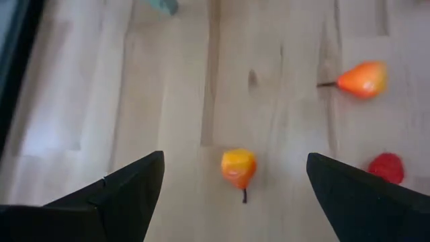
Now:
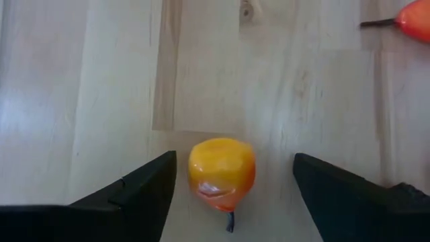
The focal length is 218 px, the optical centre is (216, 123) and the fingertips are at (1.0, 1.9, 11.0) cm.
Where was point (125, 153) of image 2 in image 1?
[185, 159]
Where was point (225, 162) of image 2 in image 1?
[241, 159]
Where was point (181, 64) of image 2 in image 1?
[216, 109]
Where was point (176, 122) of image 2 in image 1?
[214, 141]
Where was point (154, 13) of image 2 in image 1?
[201, 80]
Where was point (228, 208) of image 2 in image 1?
[242, 185]
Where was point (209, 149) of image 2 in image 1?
[233, 153]
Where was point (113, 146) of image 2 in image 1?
[178, 156]
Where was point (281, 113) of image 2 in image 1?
[273, 135]
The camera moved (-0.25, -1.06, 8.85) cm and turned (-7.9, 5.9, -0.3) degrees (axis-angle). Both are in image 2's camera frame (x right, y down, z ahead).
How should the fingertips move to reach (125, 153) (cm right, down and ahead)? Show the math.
Match in image 1: (185, 159)
Lens distortion: small
Corrected for the turn = (185, 159) rotated by (7.9, -5.9, 0.3) degrees = (162, 129)
Parallax in x = 162 - 125 = 37 px
Pixels from centre = 162 - 216 = -54 px
Depth = (focal length · move right - pixels from centre · move ahead) / parallax = (218 · (-0.25) - (-54) · 8.85) / 37 = (-54.5 - (-477.9)) / 37 = 423.4 / 37 = 11.4 cm
Right of the camera = (x - centre x) · depth / focal length = (125 - 216) · 11.4 / 218 = -4.8 cm
Down from the camera = (y - centre y) · depth / focal length = (153 - 123) · 11.4 / 218 = 1.6 cm
From the fingertips = (right, down, depth) - fingertips = (-4.8, 1.6, 11.4) - (1.0, 1.9, 11.0) = (-5.8, -0.3, 0.4) cm
Between the fingers? no
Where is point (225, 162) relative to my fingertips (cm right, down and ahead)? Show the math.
Match in image 1: (241, 159)
Lens distortion: small
Corrected for the turn = (241, 159) rotated by (7.9, -5.9, 0.3) degrees = (218, 129)
Parallax in y = 129 - 162 = -33 px
Pixels from centre = 129 - 123 = 6 px
Depth = (focal length · move down - pixels from centre · move ahead) / parallax = (218 · (-1.06) - 6 · 8.85) / (-33) = (-231.08 - 53.1) / (-33) = -284.18 / (-33) = 8.6 cm
Right of the camera = (x - centre x) · depth / focal length = (225 - 216) · 8.6 / 218 = 0.4 cm
Down from the camera = (y - centre y) · depth / focal length = (162 - 123) · 8.6 / 218 = 1.5 cm
From the fingertips = (right, down, depth) - fingertips = (0.4, 1.5, 8.6) - (1.0, 1.9, 11.0) = (-0.6, -0.4, -2.4) cm
Between the fingers? maybe
